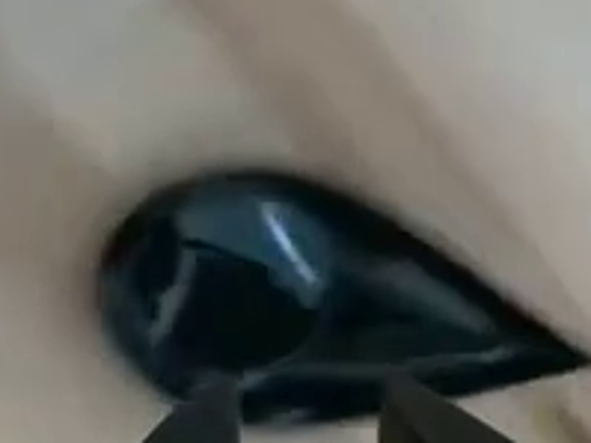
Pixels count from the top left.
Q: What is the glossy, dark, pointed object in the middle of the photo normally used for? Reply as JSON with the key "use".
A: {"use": "holding or serving food"}
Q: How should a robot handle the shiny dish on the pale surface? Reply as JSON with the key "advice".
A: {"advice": "Grip it gently by the rim, keep it level and set it down softly, since its glossy surface may be slippery and it could be breakable."}
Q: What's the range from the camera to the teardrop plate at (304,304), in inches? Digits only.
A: 7.2
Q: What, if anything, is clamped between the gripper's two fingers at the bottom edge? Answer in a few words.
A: Nothing; the fingers are apart
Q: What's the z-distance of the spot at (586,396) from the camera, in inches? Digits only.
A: 9.0
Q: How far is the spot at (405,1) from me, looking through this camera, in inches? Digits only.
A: 7.7
